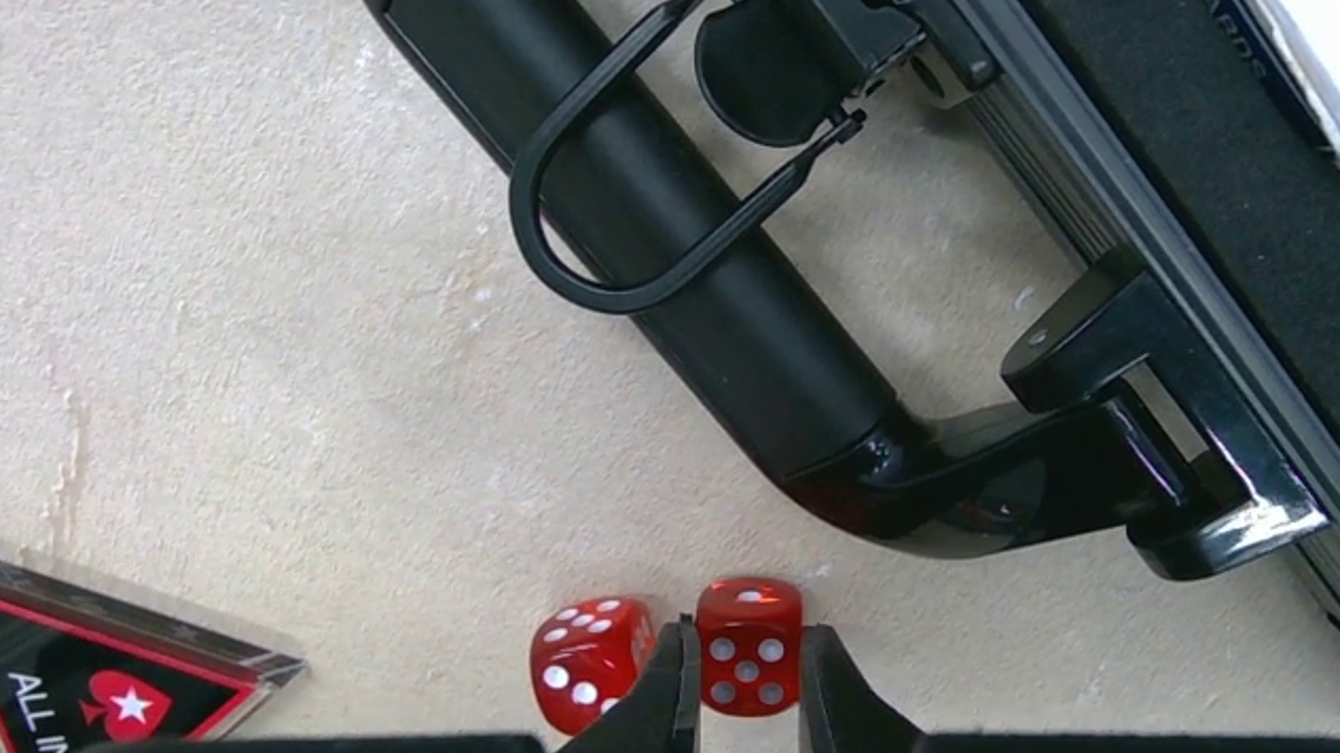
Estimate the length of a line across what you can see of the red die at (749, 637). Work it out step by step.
Physical span ~ 2.2 cm
Edge pixels: (749, 578), (749, 715)
Span in the image = 715 - 578 = 137 px
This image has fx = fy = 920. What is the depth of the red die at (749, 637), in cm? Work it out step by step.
Distance from the camera = focal length * physical span / span in the image = 920 * 2.2 / 137 = 14.8 cm
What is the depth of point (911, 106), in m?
0.14
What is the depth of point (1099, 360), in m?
0.10
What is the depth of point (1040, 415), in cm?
11.3
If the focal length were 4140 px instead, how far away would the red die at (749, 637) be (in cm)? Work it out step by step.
Distance from the camera = focal length * physical span / span in the image = 4140 * 2.2 / 137 = 66.5 cm
